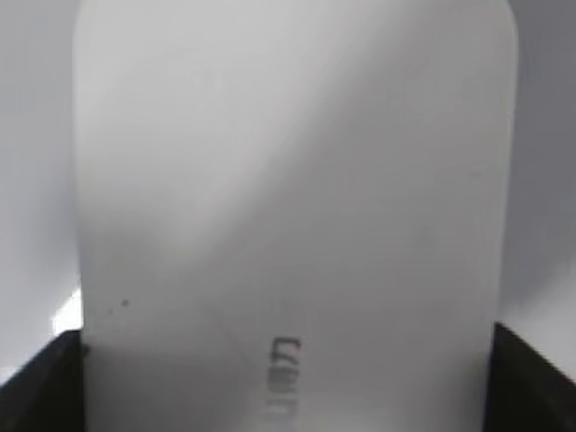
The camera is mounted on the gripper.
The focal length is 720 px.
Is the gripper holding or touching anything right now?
It appears to be holding a large, pale grey object with rounded corners between its dark fingers.
Judging by depth only, is pixel (276, 394) nearer to the viewer than pixel (519, 253)?
Yes
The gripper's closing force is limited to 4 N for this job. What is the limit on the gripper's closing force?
4 N
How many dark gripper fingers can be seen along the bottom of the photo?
Two dark fingers are visible, one on each side.
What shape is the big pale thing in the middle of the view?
It looks like a rectangle with rounded top corners.
